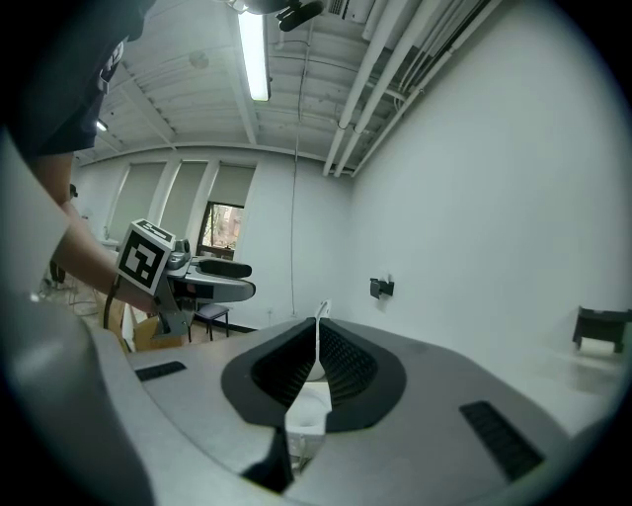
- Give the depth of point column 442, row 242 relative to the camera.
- Roughly 66 centimeters
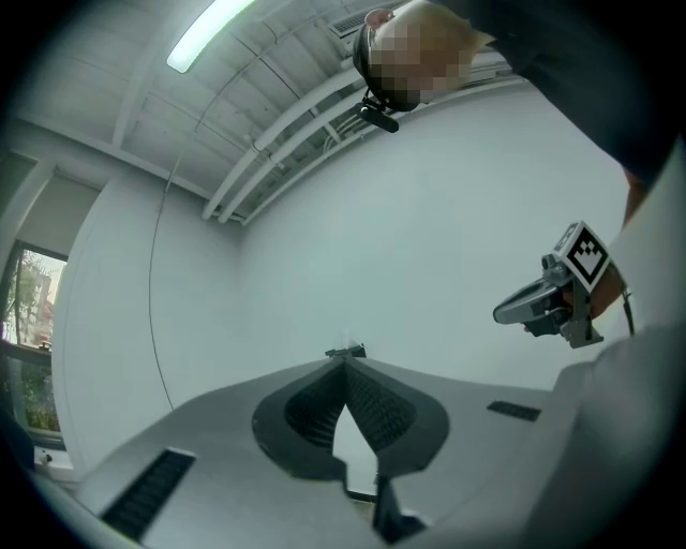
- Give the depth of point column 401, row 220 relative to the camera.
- Roughly 85 centimeters
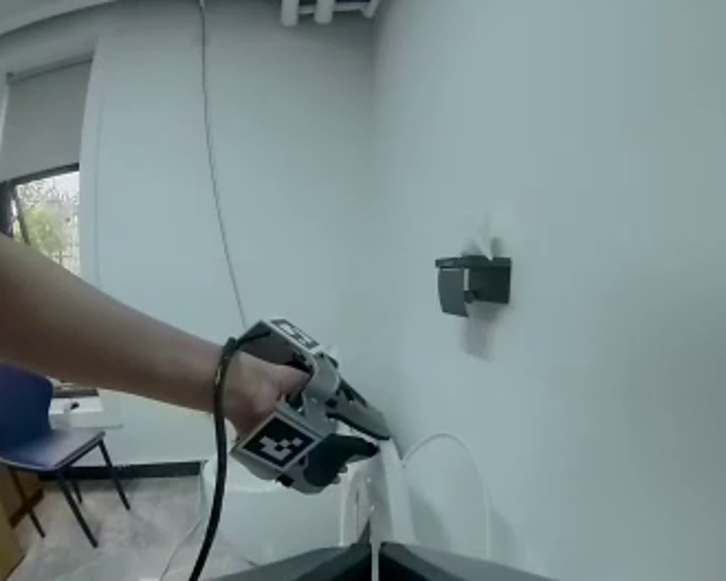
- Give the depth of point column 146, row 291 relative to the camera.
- Roughly 168 centimeters
